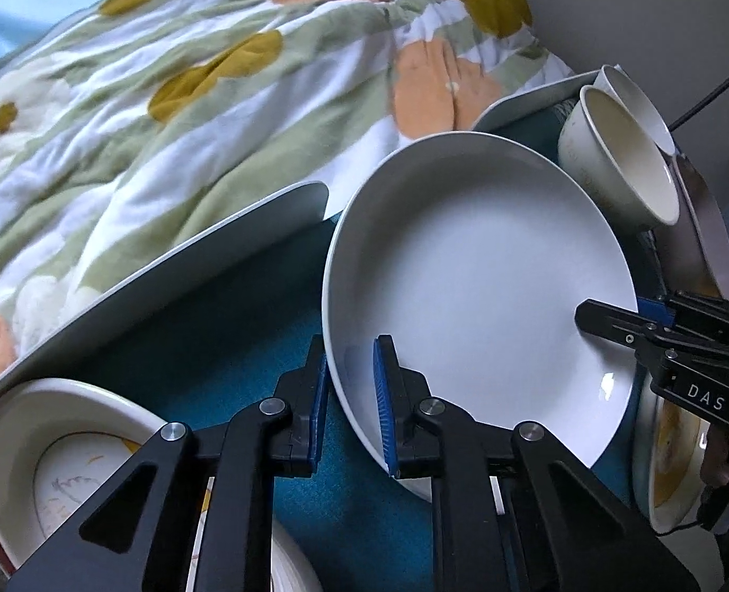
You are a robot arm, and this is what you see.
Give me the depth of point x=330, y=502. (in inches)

4.7

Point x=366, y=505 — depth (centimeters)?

12.3

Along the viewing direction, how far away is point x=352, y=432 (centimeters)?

13.0

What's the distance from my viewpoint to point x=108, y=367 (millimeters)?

108

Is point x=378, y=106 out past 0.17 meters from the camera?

yes

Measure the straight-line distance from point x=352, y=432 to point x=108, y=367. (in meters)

0.111

